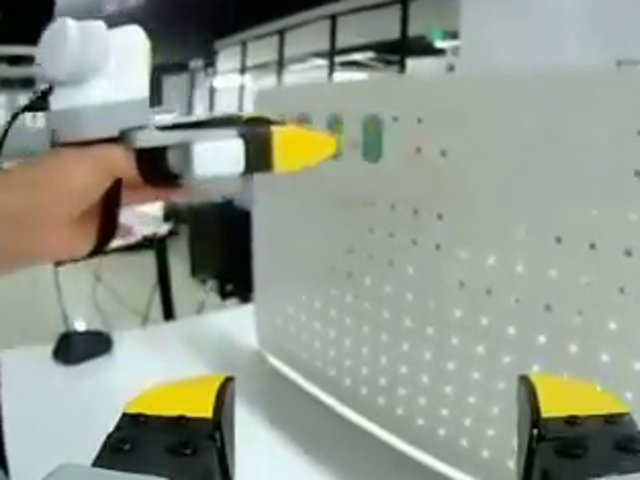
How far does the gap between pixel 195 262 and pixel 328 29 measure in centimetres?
316.2

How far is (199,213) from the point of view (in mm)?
2852

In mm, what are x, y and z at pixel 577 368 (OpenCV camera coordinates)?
(179, 100, 262)

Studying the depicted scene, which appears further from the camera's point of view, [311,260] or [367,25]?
[367,25]

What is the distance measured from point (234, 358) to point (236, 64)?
5.473 metres

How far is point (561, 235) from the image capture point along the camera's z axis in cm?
26.1

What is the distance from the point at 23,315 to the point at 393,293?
284.0 centimetres

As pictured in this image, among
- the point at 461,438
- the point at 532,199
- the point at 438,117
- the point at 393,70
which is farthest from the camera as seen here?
the point at 393,70

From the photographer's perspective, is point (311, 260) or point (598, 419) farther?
point (311, 260)

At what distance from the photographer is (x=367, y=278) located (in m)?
0.418

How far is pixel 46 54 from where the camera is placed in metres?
0.199

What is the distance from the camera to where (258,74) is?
5267 millimetres

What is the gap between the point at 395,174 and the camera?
36.8 centimetres

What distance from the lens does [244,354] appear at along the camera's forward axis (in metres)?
0.617

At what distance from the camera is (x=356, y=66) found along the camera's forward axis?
437.8 cm

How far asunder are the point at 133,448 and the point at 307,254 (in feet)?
1.338

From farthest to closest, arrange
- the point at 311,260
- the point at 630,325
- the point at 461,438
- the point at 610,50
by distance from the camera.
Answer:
the point at 610,50 → the point at 311,260 → the point at 461,438 → the point at 630,325

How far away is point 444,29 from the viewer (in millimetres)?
3469

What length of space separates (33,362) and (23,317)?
2.392 metres

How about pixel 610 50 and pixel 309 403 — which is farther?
pixel 610 50

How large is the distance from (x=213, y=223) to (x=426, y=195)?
2533 mm

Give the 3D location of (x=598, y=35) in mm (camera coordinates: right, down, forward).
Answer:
(1683, -1209, 2018)

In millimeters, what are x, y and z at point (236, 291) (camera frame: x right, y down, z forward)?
(-553, 344, 2817)
